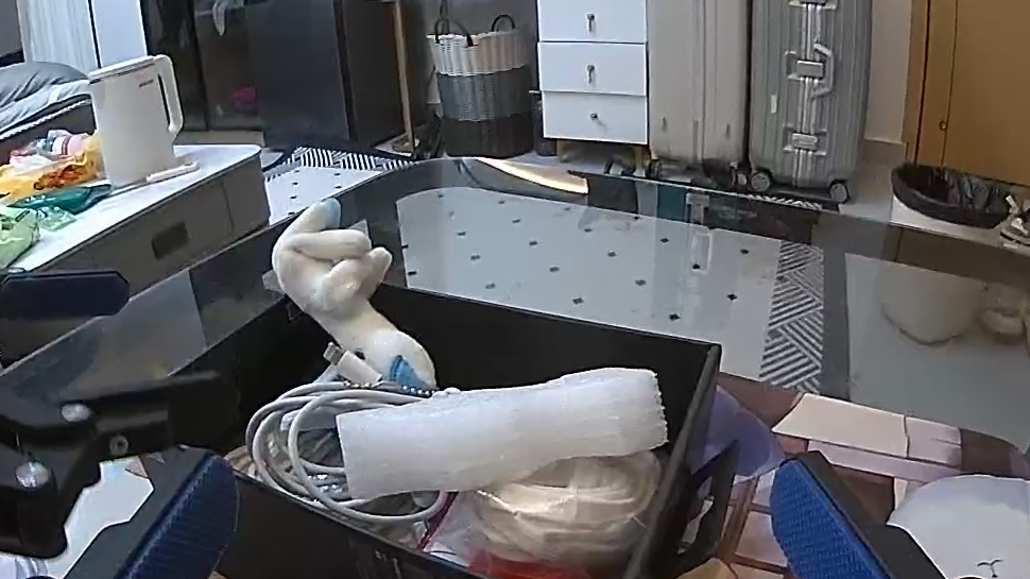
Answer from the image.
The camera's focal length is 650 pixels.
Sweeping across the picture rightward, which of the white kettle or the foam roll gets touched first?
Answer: The white kettle
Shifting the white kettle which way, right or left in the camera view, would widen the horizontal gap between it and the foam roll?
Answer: Left
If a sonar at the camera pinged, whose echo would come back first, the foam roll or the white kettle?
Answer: The foam roll
